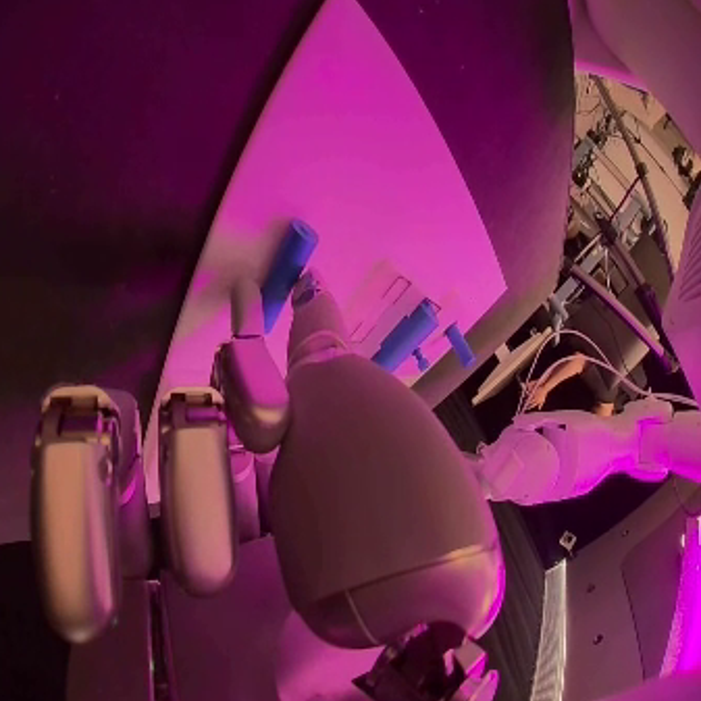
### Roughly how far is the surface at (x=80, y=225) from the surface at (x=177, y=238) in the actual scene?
41 mm.

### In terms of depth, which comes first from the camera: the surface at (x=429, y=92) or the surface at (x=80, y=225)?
The surface at (x=80, y=225).

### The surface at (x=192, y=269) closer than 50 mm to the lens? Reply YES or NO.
NO.

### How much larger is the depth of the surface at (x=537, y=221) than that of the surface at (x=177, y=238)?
199 mm.

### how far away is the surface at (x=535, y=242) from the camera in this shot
340 mm.

